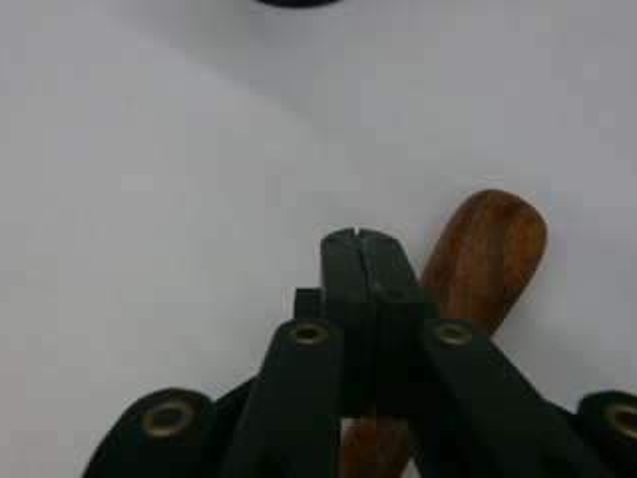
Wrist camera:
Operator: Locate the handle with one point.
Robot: column 486, row 247
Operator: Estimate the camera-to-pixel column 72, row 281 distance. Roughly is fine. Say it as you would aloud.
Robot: sixteen centimetres
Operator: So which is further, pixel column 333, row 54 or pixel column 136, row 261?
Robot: pixel column 333, row 54
